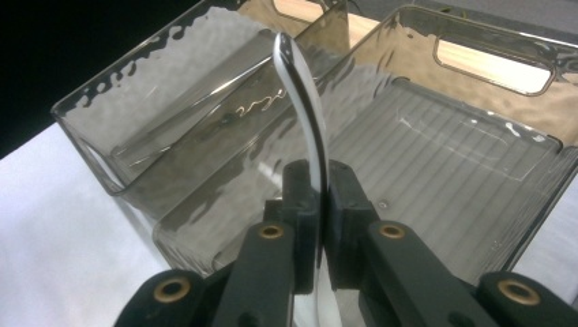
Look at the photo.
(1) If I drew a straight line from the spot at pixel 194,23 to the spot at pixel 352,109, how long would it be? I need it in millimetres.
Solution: 206
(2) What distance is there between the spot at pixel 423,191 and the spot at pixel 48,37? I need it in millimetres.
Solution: 506
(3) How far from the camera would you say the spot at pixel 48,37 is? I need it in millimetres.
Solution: 402
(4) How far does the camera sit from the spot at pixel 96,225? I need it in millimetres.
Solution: 287
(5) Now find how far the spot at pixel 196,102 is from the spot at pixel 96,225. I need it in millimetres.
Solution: 167
